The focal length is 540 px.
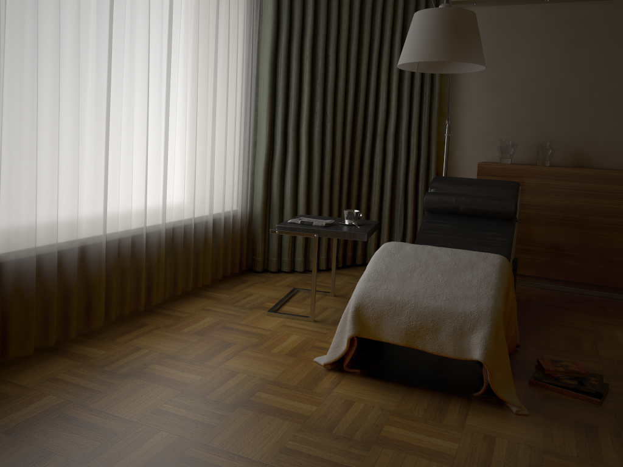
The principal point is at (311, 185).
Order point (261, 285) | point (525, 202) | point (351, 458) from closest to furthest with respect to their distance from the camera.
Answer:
point (351, 458), point (261, 285), point (525, 202)

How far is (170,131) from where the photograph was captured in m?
3.07

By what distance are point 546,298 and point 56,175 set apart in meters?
3.16

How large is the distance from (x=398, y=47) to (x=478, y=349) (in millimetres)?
2763

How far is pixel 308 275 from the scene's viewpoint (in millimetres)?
3991

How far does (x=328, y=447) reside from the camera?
5.81 feet

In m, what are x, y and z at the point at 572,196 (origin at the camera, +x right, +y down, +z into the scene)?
(1.87, 0.08, 3.84)

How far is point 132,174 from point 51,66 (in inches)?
27.7

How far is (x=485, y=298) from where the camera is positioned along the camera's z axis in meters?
2.18

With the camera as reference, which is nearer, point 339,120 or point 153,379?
point 153,379

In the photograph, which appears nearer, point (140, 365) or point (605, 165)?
point (140, 365)

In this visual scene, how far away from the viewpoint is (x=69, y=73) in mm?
2393

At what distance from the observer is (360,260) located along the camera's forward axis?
4.36m

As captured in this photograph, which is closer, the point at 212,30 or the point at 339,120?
the point at 212,30

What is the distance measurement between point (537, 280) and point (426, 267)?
1.97 metres

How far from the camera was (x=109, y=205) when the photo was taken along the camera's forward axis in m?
2.69

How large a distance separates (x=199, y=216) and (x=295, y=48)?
142cm

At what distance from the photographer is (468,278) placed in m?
2.31

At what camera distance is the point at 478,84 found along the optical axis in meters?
4.46

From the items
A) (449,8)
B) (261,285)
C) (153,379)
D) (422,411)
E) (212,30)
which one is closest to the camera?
(422,411)

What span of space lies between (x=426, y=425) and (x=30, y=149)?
1893mm

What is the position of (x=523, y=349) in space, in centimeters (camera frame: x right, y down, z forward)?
(107, 83, 272)

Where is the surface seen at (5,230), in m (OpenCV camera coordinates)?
(-1.24, 0.18, 2.19)
